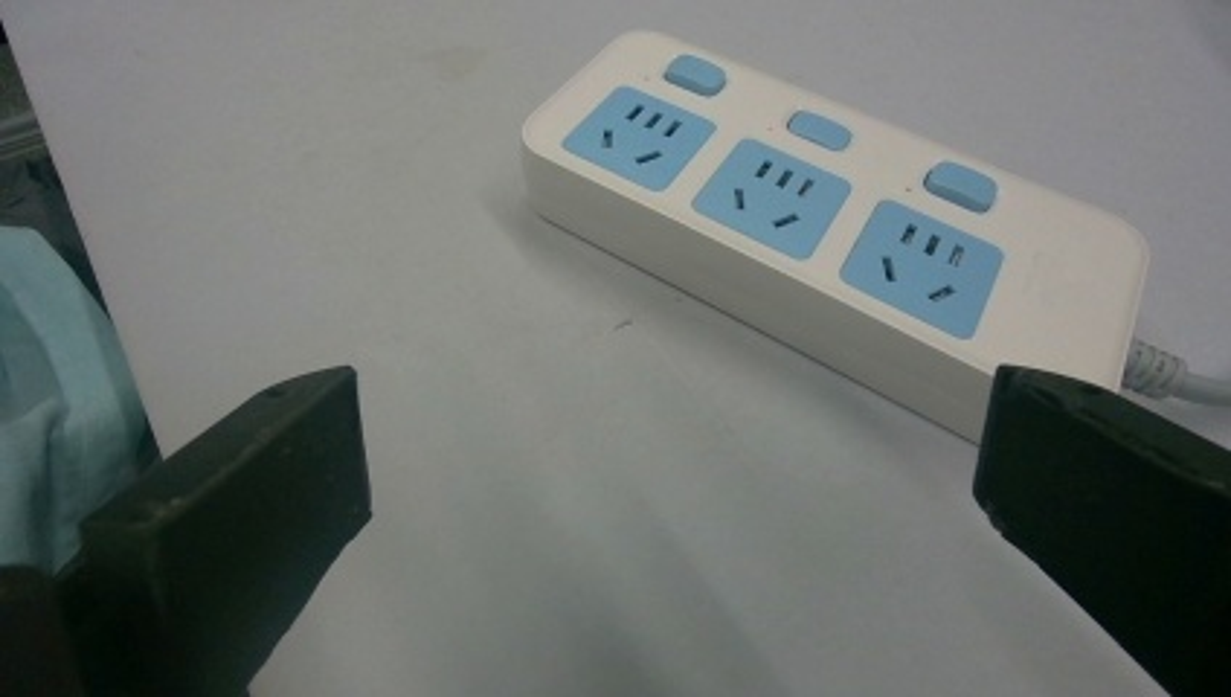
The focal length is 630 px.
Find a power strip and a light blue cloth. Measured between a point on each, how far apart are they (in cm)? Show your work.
Power strip: pixel (828, 219), depth ≈ 16.5 cm
Light blue cloth: pixel (45, 378), depth ≈ 17.5 cm
Offset in the image plane ≈ 22.0 cm
Depth offset = 17.5 − 16.5 = 1.0 cm
Straight-line distance = √(offset in the image plane² + depth offset²) = √(22.0² + 1.0²) = 22.0 cm
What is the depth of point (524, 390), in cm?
17.0
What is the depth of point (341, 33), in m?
0.251
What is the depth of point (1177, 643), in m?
0.067
